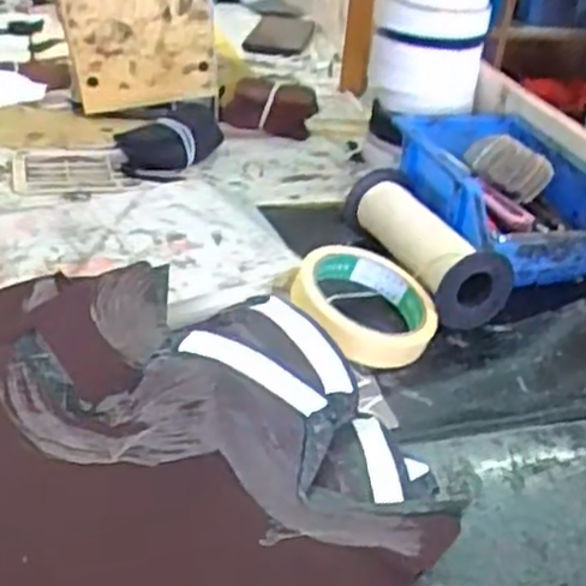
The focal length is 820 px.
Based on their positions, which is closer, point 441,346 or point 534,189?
point 441,346

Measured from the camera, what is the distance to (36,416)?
34.6cm

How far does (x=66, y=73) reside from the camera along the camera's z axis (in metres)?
0.933

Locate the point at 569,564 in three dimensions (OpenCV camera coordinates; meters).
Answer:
(0.126, 0.123, 0.363)

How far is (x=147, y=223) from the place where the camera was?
1.905ft

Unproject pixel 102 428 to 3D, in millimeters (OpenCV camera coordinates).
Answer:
(-79, 56, 344)

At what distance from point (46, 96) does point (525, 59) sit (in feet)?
7.143

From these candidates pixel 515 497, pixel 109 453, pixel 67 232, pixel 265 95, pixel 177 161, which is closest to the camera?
pixel 109 453

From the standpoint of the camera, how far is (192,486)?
32.7 cm

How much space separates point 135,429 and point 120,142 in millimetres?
445

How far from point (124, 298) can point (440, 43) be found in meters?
0.472

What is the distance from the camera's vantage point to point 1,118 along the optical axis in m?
0.799

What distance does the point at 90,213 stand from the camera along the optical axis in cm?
58.6

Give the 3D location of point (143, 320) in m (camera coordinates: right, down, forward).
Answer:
(-0.076, 0.014, 0.418)

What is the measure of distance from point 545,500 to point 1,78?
75.2cm

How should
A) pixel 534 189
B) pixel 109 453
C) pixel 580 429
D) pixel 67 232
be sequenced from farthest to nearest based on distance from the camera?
pixel 534 189 → pixel 67 232 → pixel 580 429 → pixel 109 453

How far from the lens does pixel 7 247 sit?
1.748 feet

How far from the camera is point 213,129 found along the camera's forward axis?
78.2 cm

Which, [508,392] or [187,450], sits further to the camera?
[508,392]

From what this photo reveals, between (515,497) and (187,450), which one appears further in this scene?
(515,497)

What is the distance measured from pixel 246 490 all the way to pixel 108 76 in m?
0.582

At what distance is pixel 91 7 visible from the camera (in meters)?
0.778

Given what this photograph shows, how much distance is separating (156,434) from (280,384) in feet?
0.193
